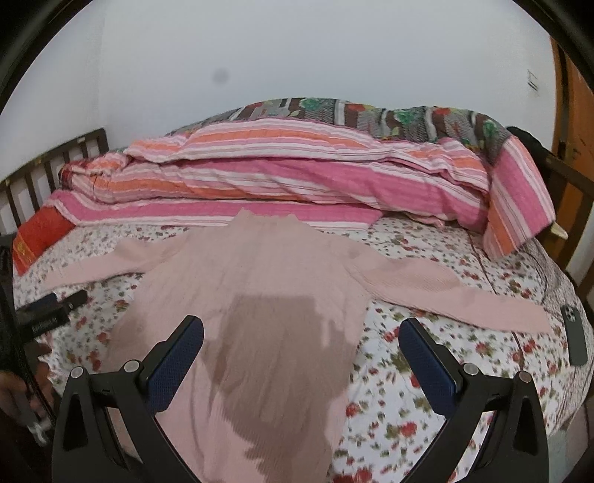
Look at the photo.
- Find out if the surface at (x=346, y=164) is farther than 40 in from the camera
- no
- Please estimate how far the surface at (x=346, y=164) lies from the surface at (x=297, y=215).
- Best guess: 6.5 in.
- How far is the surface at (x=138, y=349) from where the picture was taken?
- 9.2 in, roughly.
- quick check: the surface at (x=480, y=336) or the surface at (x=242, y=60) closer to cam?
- It's the surface at (x=480, y=336).
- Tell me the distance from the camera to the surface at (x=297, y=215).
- 20.6 in.
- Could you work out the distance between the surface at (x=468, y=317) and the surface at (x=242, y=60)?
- About 36.9 in apart.
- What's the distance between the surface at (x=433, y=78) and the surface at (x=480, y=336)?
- Estimated: 29.6 in.
